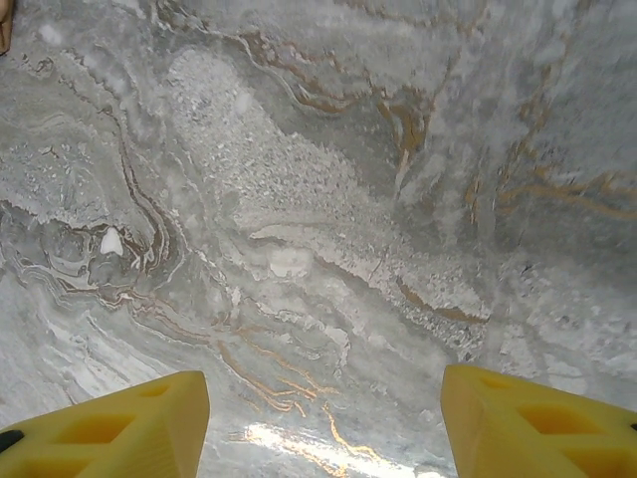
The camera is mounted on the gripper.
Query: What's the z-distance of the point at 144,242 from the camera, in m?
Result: I'd say 0.237 m.
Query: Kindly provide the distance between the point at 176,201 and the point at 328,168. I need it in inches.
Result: Straight line: 3.9 in.
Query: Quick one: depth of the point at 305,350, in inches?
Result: Roughly 7.4 in from the viewpoint.
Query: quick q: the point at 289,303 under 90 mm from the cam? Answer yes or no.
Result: No
